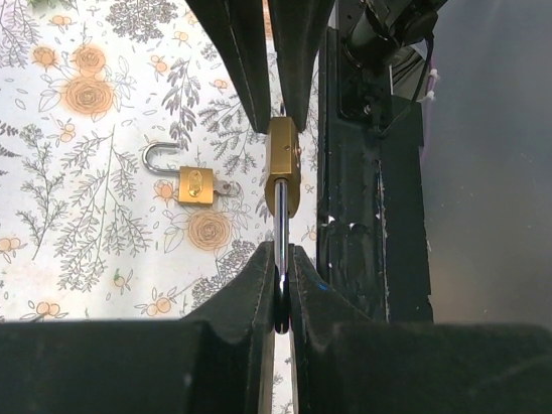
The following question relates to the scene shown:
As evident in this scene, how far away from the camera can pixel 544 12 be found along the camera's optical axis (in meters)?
0.654

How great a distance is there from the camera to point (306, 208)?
40.6 centimetres

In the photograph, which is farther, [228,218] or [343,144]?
[343,144]

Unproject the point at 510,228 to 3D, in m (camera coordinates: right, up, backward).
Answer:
(0.293, -0.026, -0.483)

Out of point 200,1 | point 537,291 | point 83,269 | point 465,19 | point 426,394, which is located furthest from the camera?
point 465,19

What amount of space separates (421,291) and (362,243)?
0.268ft

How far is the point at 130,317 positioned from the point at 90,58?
253 millimetres

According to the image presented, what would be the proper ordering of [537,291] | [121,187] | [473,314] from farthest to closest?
[537,291]
[473,314]
[121,187]

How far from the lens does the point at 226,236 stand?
0.374 meters

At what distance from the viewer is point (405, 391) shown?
0.101 feet

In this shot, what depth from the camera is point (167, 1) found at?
0.436m

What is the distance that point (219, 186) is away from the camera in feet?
1.251

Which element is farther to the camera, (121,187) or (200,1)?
(121,187)

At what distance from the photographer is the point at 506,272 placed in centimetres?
45.9

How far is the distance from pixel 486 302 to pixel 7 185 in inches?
19.29

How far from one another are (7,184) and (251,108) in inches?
11.26

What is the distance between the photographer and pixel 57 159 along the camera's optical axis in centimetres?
35.2

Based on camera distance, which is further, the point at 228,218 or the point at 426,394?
the point at 228,218

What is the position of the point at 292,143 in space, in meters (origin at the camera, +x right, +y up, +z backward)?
(0.006, 0.022, -0.137)

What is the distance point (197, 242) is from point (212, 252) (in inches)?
0.62

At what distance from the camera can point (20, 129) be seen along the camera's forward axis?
13.79 inches

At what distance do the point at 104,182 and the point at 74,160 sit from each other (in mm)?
33

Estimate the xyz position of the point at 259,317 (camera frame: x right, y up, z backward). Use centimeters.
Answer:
(-0.3, -2.4, -8.4)
